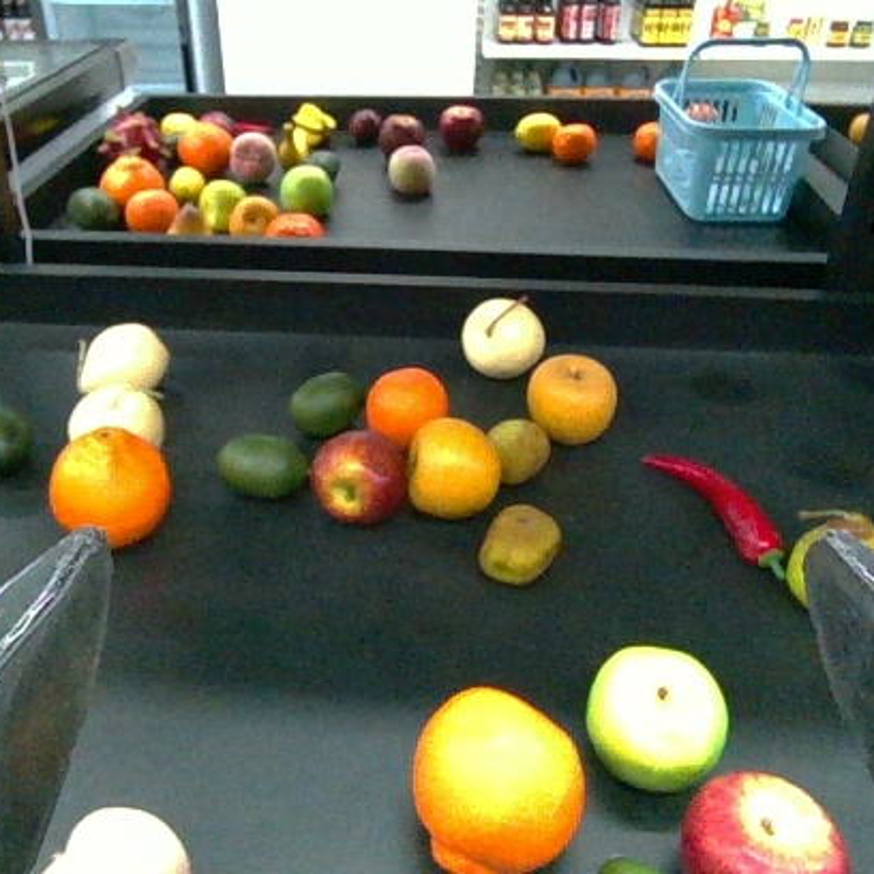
**Question:** width check, the green apple located at (658, 716) vs 0.04 meters: is it wider
**Answer:** yes

**Question:** Distance between the green apple located at (658, 716) and the red chilli located at (720, 506) please
I need it in m. Round it. Just the number.
**Answer:** 0.28

